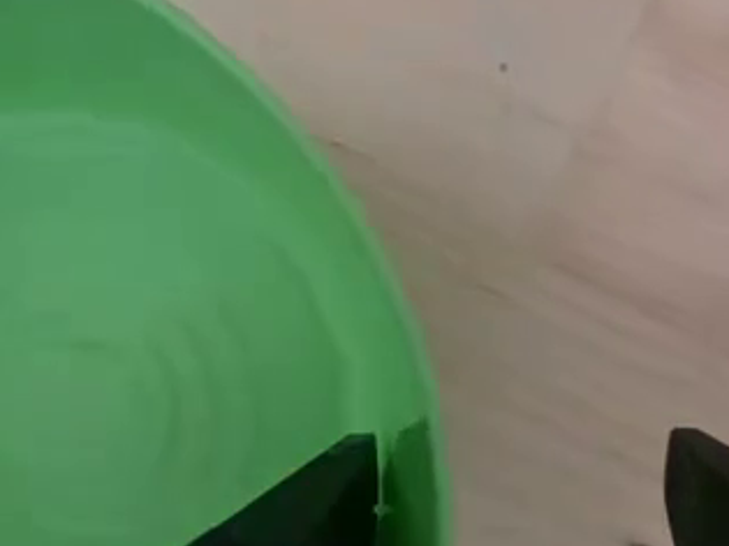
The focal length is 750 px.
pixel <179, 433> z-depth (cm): 11.9
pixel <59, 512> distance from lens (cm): 12.3
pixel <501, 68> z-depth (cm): 11.0
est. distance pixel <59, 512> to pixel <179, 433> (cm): 2.4
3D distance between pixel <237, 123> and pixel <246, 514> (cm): 6.0
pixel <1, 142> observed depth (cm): 11.7
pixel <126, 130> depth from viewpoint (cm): 11.7
